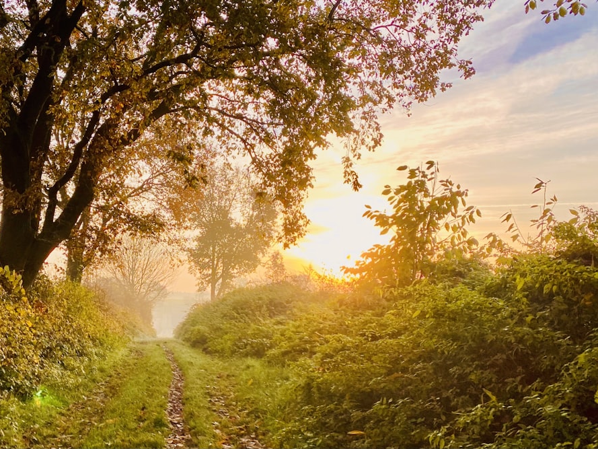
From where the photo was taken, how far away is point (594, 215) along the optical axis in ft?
25.3

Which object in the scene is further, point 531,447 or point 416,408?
point 416,408

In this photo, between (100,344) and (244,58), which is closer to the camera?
(244,58)

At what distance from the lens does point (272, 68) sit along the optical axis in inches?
418

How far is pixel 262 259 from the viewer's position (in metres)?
43.7

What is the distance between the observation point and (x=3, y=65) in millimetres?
8363

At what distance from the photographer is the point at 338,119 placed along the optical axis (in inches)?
433

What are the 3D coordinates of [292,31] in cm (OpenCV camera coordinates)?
(-15, -460, 948)

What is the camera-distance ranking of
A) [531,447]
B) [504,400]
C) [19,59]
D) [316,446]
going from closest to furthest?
[531,447] < [504,400] < [316,446] < [19,59]

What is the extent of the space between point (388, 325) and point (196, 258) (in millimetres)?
33278

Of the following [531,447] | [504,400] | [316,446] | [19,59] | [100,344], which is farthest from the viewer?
[100,344]

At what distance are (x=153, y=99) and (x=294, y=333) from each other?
9733 millimetres

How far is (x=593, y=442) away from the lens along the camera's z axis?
4974mm

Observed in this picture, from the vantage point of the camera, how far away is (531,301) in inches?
302

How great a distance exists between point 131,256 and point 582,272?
4693 cm

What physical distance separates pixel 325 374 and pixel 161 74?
8039 millimetres

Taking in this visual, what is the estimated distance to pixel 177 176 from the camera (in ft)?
66.5

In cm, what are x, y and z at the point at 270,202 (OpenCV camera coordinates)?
(-97, -75, 1346)

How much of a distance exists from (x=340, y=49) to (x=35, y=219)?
443 inches

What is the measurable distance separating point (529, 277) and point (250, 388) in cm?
899

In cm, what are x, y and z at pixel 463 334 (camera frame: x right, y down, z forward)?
(309, 208, 757)

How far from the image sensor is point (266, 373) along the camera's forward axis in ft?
43.6

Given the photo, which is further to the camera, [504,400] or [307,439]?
[307,439]
